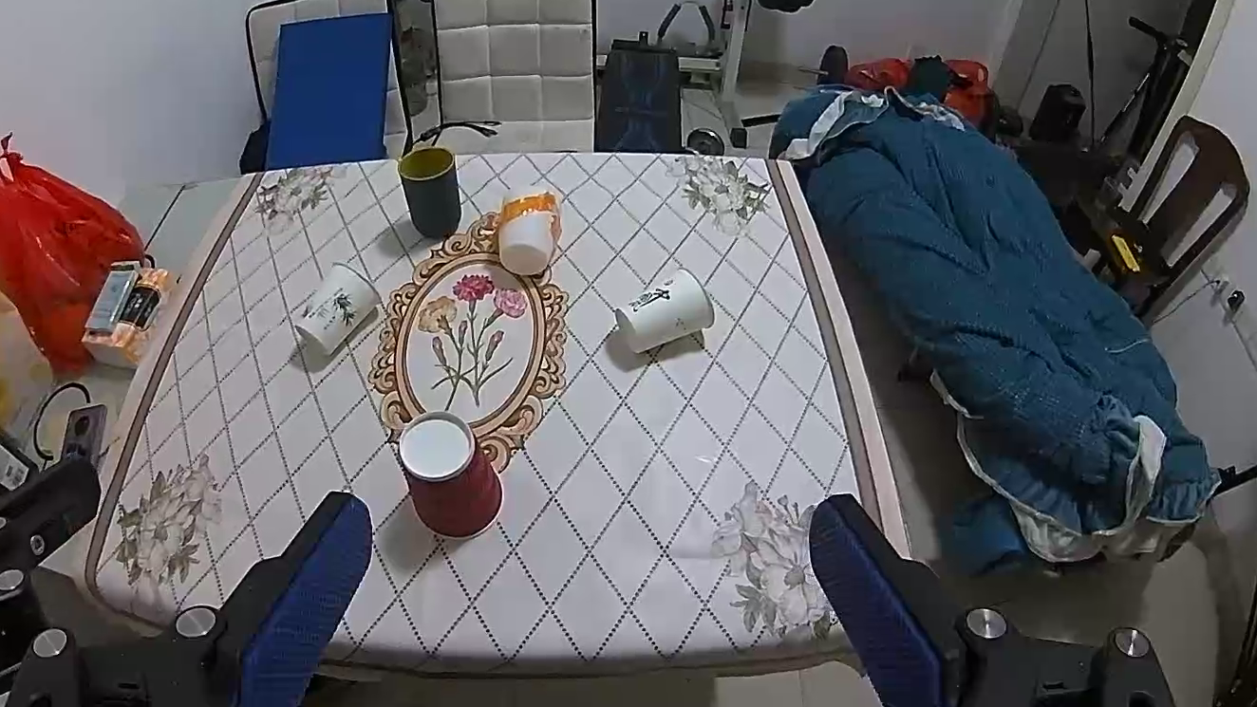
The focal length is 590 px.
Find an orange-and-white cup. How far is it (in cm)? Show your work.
Pixel: (527, 232)
Endpoints: (529, 194), (529, 276)
Size in the image = 276 − 194 = 82 px
True size ≈ 10.1 cm
Depth = focal length × true size ÷ size in the image = 590 × 10.1 ÷ 82 = 72.7 cm
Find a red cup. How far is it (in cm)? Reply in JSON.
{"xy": [451, 478], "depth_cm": 44.2}
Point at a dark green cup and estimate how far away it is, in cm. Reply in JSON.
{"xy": [431, 192], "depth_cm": 69.0}
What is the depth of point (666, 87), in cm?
207.3
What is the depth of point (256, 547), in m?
0.492
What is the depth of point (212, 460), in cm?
54.5
